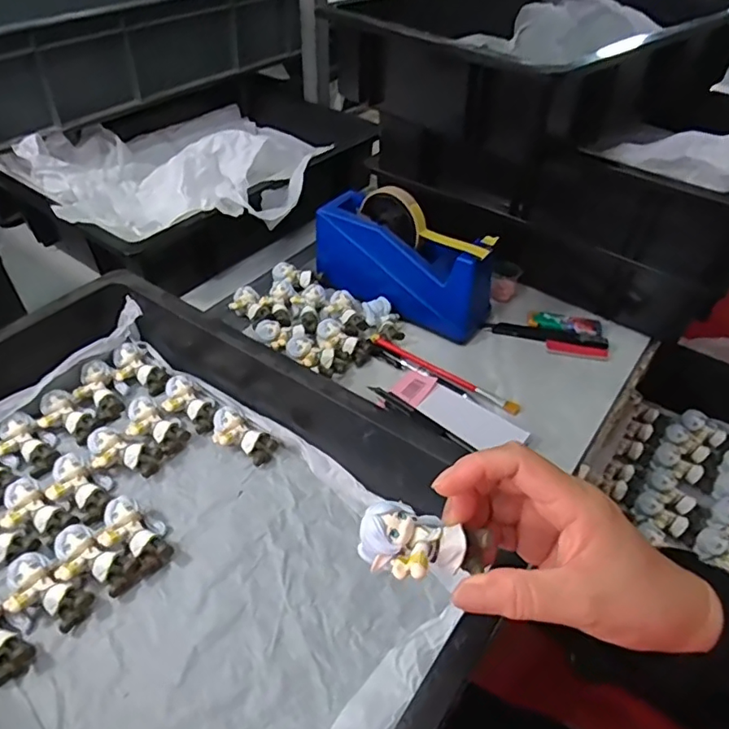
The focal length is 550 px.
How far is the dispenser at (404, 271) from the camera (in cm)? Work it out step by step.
Edge pixels: (316, 214), (490, 294)
Actual size across the view ~ 21.5 cm
Size in pixels = sqrt((490 - 316)**2 + (294 - 214)**2) = 192 px
Depth = focal length * actual size / size in pixels = 550 * 21.5 / 192 = 61.6 cm
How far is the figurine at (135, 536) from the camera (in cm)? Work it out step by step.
Edge pixels: (104, 511), (169, 559)
Actual size across the view ~ 6.1 cm
Size in pixels = sqrt((169 - 104)**2 + (559 - 511)**2) = 81 px
Depth = focal length * actual size / size in pixels = 550 * 6.1 / 81 = 41.4 cm
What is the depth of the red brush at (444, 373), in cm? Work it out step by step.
Edge pixels: (370, 337), (520, 412)
Actual size across the view ~ 17.0 cm
Size in pixels = sqrt((520 - 370)**2 + (412 - 337)**2) = 168 px
Depth = focal length * actual size / size in pixels = 550 * 17.0 / 168 = 55.7 cm
